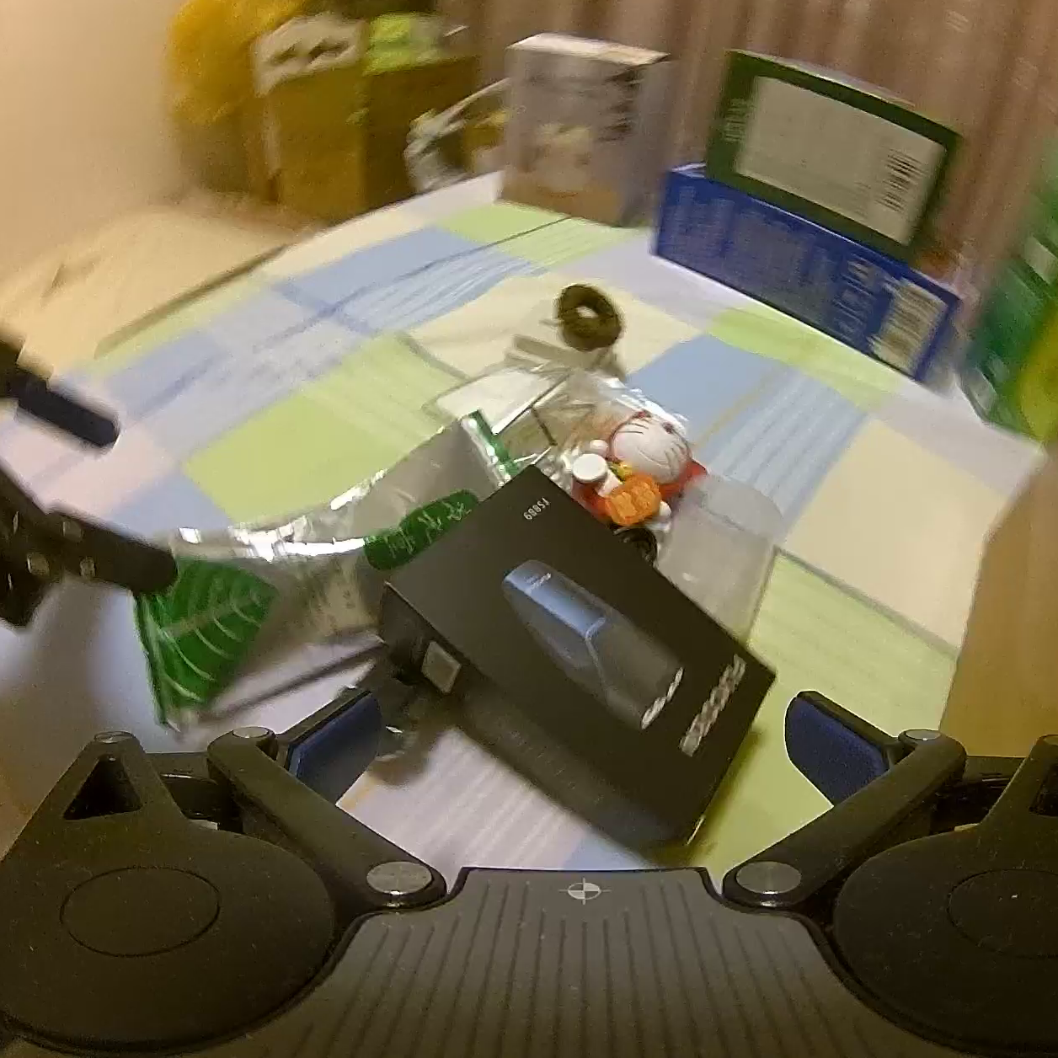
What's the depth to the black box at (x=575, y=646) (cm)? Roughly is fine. 19 centimeters
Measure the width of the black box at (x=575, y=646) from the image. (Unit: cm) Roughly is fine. 8 centimeters
